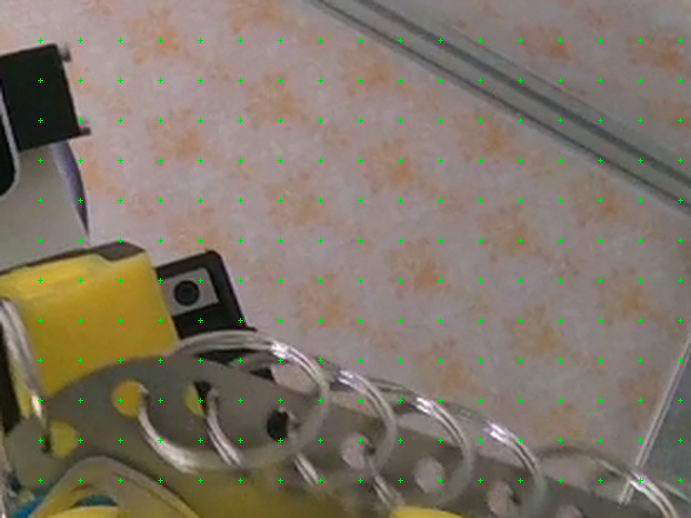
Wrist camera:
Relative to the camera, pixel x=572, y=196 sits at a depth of 854 millimetres.
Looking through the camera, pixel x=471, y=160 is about 837 millimetres away.
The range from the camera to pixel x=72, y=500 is 101 millimetres.
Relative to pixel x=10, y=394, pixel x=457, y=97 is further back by 734 millimetres.
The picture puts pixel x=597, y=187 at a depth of 859 millimetres.
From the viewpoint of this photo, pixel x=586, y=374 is 846 millimetres away.
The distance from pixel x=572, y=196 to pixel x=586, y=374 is 162 millimetres.
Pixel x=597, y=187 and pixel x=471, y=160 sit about 123 millimetres from each other.
